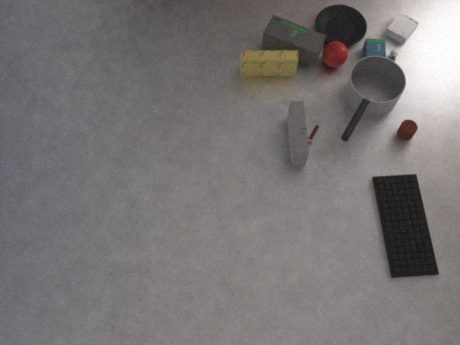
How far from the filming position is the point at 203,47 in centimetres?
179.8

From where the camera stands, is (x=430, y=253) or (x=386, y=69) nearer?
(x=430, y=253)

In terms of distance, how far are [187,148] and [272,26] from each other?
0.493 m

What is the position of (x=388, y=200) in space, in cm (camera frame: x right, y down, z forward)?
(45.9, 8.0, 155.5)

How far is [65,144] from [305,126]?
0.730 meters

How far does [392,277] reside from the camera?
4.818 ft

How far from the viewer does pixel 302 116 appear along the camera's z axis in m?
1.578

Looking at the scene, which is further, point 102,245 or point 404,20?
point 404,20

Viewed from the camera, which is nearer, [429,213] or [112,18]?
[429,213]

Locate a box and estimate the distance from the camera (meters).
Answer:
[402,28], 1.793 meters

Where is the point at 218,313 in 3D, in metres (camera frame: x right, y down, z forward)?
(-0.030, 0.377, 1.440)

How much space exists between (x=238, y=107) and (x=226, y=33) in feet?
0.964

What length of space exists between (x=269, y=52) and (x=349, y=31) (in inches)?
13.00

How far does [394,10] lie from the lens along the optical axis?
186.2 cm

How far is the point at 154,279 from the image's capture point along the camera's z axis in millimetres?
1476

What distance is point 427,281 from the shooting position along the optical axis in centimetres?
147.5

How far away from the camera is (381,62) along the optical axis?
1689mm

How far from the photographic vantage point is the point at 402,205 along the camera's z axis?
154.8 centimetres
